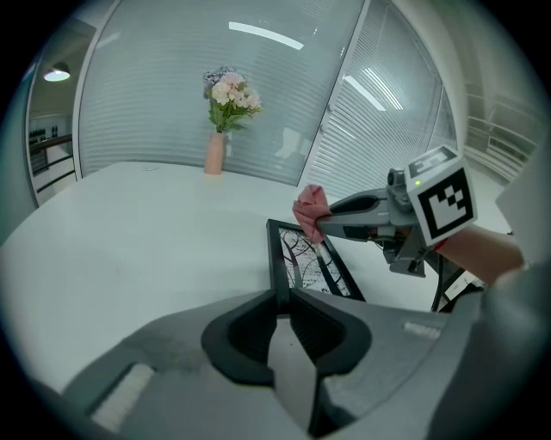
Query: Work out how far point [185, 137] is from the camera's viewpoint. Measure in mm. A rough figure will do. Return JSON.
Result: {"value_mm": 354}
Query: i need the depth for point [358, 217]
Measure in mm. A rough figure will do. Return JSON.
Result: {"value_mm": 143}
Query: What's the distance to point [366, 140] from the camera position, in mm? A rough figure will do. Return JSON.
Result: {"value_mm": 525}
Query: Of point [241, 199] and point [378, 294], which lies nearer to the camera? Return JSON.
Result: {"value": "point [378, 294]"}
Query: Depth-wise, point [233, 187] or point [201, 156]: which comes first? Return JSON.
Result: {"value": "point [233, 187]"}
